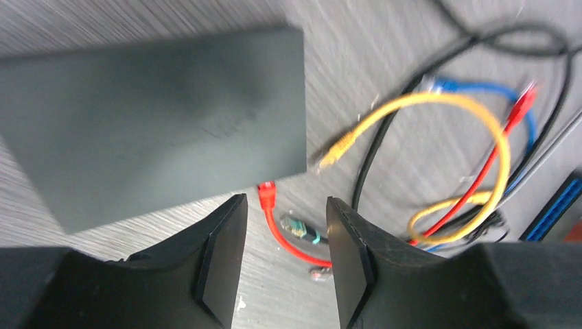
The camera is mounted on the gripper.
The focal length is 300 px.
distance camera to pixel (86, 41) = 0.153 metres
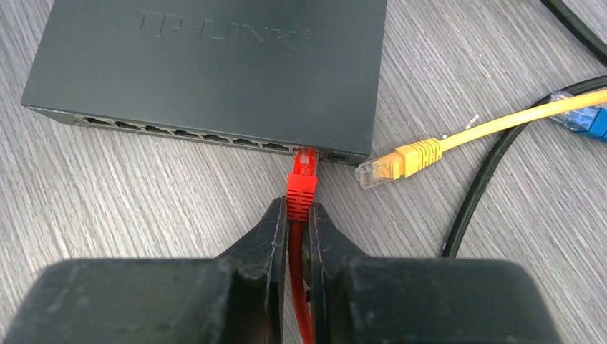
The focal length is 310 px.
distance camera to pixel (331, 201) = 0.156 metres
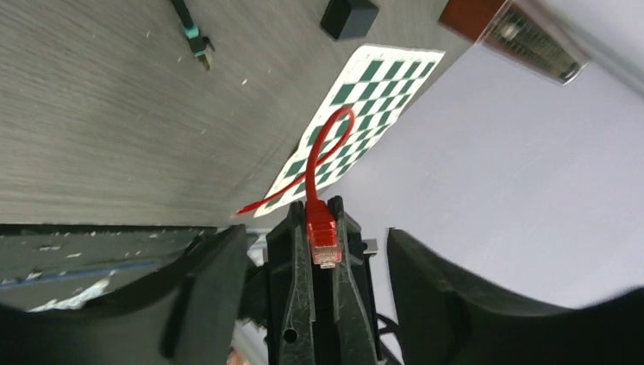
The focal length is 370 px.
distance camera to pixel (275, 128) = 0.454 metres
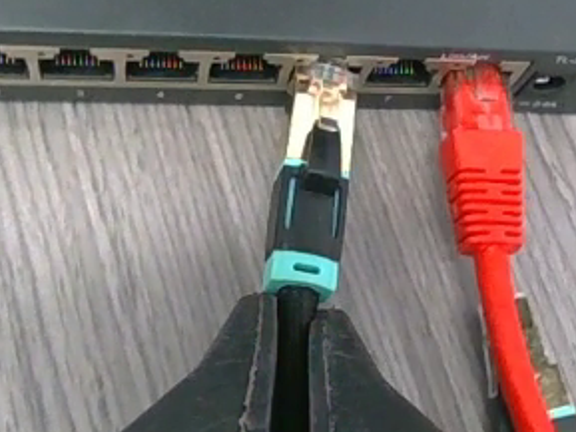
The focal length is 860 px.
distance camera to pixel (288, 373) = 0.124 metres
